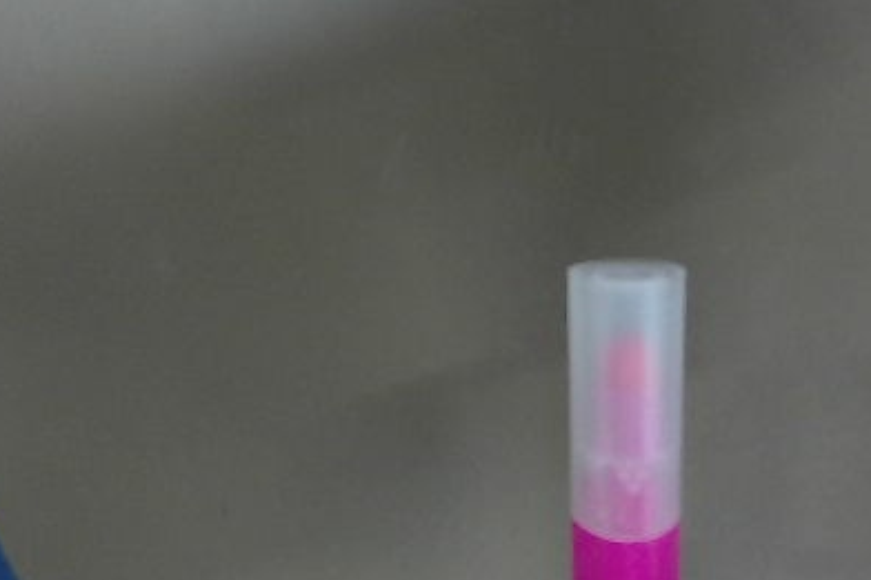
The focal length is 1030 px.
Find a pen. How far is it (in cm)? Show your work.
Position in the image: (623, 305)
Edges: (574, 544), (678, 544)
Span in pixels = 678 − 574 = 104 px
Actual span ≈ 1.5 cm
Distance from the camera = focal length × actual span ÷ span in pixels = 1030 × 1.5 ÷ 104 = 14.9 cm
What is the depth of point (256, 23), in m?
0.177
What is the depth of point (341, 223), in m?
0.183
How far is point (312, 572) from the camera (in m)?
0.197
